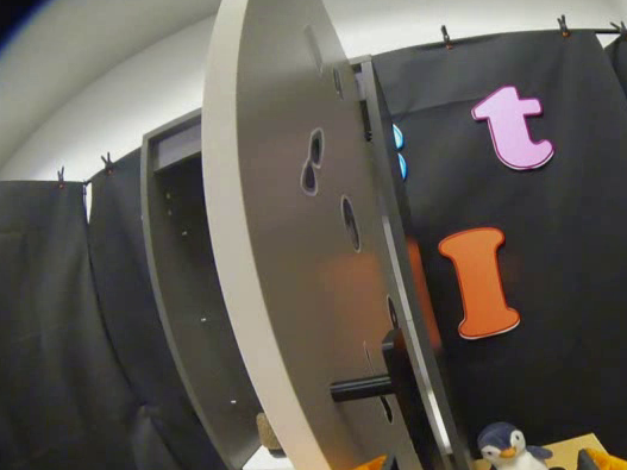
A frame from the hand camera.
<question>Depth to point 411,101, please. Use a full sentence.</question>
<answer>Point 411,101 sits 101.9 cm from the camera.</answer>
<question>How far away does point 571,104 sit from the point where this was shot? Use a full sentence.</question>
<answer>Seen from the camera, point 571,104 lies at a depth of 84.1 cm.</answer>
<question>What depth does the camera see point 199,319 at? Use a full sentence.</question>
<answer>Relative to the camera, point 199,319 sits at a depth of 61.3 cm.</answer>
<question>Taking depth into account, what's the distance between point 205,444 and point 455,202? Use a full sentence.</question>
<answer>The segment joining point 205,444 and point 455,202 has a length of 107.5 cm.</answer>
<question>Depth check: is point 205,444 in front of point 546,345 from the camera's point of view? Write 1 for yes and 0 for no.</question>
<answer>0</answer>
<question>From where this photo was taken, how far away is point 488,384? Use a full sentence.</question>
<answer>Looking through the camera, point 488,384 is about 83.9 cm away.</answer>
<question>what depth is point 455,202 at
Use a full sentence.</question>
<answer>The z-distance from the camera to point 455,202 is 93.0 cm.</answer>
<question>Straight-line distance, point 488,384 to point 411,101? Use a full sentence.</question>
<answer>The Euclidean distance from point 488,384 to point 411,101 measures 90.5 cm.</answer>
